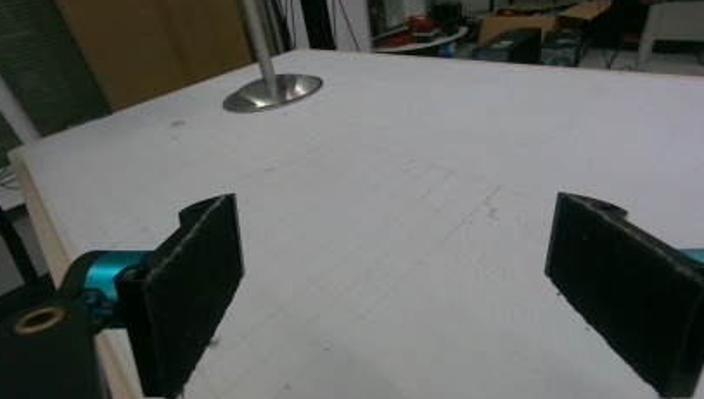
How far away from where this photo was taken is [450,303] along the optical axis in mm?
188

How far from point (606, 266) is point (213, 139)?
42.2 centimetres

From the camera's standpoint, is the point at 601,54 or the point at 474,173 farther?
the point at 601,54

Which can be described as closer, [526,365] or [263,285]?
[526,365]

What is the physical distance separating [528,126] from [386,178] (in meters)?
0.142

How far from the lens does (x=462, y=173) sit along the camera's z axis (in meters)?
0.285

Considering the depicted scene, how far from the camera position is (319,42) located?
1.548 m

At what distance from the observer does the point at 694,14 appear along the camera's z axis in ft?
4.793

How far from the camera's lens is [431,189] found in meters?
0.275

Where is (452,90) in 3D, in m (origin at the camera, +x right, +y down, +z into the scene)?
(0.117, -0.127, 0.437)

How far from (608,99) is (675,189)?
155 millimetres

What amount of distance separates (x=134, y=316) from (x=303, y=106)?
1.438 feet

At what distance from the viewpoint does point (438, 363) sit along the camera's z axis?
16.2 cm

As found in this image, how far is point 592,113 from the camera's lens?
334 mm

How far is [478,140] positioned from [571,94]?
5.29 inches

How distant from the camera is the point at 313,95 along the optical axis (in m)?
0.507

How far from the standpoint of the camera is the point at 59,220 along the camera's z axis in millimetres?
330

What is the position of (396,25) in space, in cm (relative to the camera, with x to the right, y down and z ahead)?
(36.6, -141.9, 303.7)

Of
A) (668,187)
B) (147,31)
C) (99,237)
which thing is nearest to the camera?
(668,187)

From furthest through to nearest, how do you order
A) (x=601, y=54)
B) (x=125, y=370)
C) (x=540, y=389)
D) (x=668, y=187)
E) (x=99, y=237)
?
1. (x=601, y=54)
2. (x=99, y=237)
3. (x=668, y=187)
4. (x=125, y=370)
5. (x=540, y=389)

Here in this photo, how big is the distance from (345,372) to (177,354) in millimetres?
113

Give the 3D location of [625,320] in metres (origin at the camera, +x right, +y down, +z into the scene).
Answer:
(0.054, 0.024, 0.074)

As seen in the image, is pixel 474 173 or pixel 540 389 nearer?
pixel 540 389
